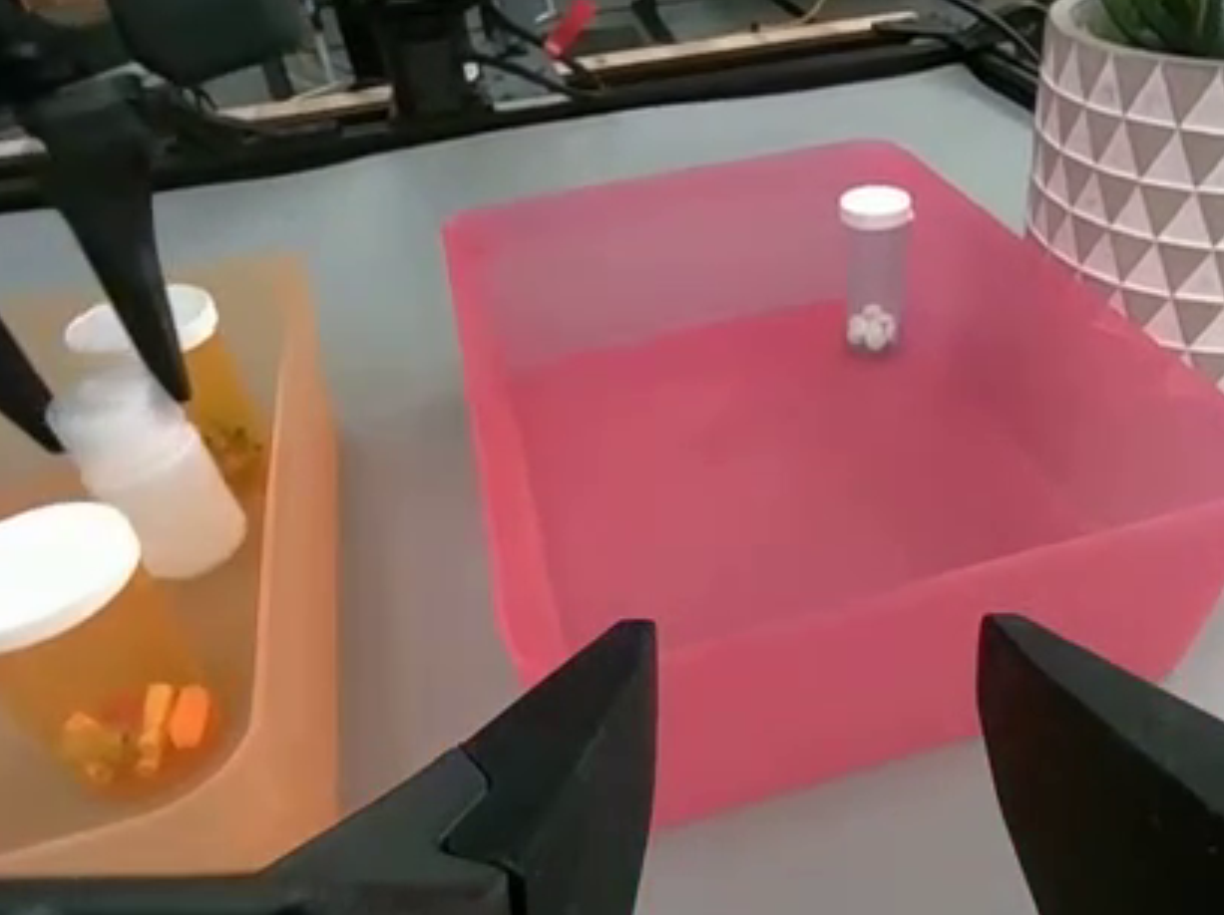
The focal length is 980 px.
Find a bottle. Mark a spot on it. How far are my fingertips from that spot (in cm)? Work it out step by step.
Where the fingertips would meet: at (839, 664), depth: about 10.9 cm
Bottle: at (148, 473), depth: about 27.6 cm
Forward = object depth - fingertip depth = 27.6 - 10.9 = 16.7 cm
Right of the fingertips: about -18.1 cm
Down from the fingertips: about -2.6 cm
Distance = sqrt(forward^2 + right^2 + down^2) = sqrt(16.7^2 + (-18.1)^2 + (-2.6)^2) = 24.8 cm
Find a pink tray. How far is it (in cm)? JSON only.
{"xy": [794, 494], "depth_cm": 32.8}
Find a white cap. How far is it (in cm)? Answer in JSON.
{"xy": [37, 572], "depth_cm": 22.2}
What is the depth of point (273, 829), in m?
0.190
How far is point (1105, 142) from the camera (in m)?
0.303
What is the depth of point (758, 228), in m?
0.401
